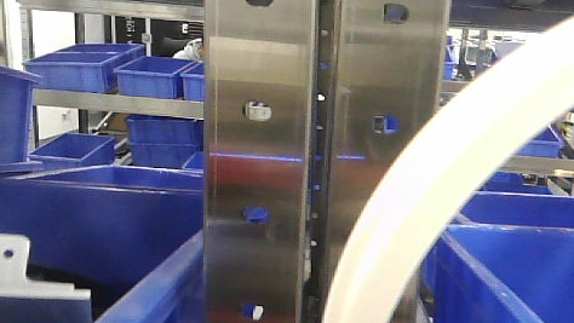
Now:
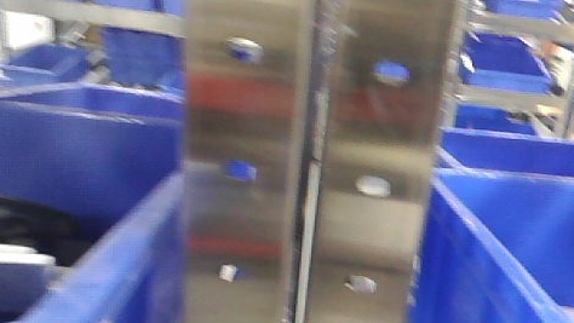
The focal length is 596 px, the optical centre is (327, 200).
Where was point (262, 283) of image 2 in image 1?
[277, 318]
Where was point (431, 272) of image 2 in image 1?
[445, 321]
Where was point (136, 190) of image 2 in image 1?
[161, 259]
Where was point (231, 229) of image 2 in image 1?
[249, 271]
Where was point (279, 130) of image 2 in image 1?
[289, 182]
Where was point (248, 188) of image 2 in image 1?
[263, 233]
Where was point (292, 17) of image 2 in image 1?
[295, 82]
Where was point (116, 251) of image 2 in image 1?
[147, 292]
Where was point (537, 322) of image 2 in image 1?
out of view
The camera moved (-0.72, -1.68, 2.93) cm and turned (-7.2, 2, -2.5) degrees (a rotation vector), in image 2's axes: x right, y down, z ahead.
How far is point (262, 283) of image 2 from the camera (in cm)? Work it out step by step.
Match in image 1: (277, 318)
Lens distortion: small
Corrected for the turn = (277, 318) rotated by (7.2, -2, 2.5) degrees = (254, 239)
Disparity in y = 239 - 283 = -44 px
Pixels from centre = 239 - 200 = 39 px
Depth = (focal length * move down - pixels from centre * move ahead) / disparity = (596 * (-1.68) - 39 * 2.93) / (-44) = (-1001.28 - 114.27) / (-44) = -1115.55 / (-44) = 25.4 cm
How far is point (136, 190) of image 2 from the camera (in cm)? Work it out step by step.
Match in image 1: (161, 259)
Lens distortion: small
Corrected for the turn = (161, 259) rotated by (7.2, -2, 2.5) degrees = (138, 176)
Disparity in y = 176 - 190 = -14 px
Pixels from centre = 176 - 200 = -24 px
Depth = (focal length * move down - pixels from centre * move ahead) / disparity = (596 * (-1.68) - (-24) * 2.93) / (-14) = (-1001.28 - (-70.32)) / (-14) = -930.96 / (-14) = 66.5 cm
